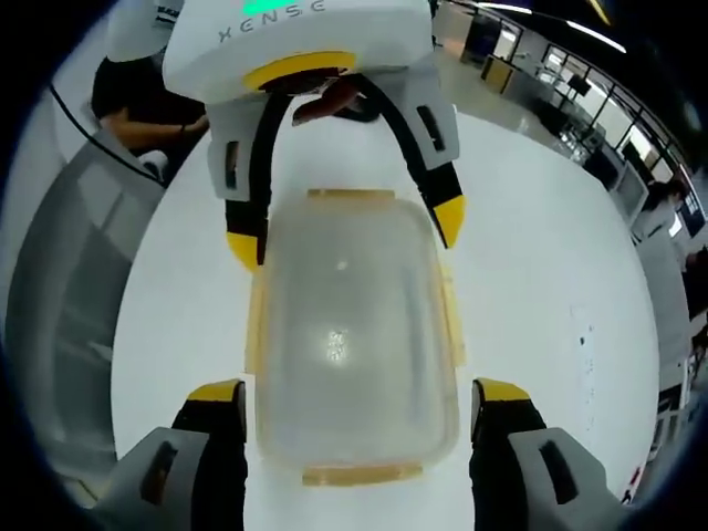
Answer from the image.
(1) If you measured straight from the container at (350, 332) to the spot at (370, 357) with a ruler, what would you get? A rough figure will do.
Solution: 26 millimetres
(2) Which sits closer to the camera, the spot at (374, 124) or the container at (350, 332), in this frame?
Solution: the container at (350, 332)
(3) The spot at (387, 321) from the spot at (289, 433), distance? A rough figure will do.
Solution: 123 millimetres
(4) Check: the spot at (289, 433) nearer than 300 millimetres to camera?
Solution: yes
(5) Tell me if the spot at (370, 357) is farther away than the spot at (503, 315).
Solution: no
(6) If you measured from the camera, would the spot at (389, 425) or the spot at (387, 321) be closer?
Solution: the spot at (389, 425)
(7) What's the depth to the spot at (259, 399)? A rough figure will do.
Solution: 155 millimetres
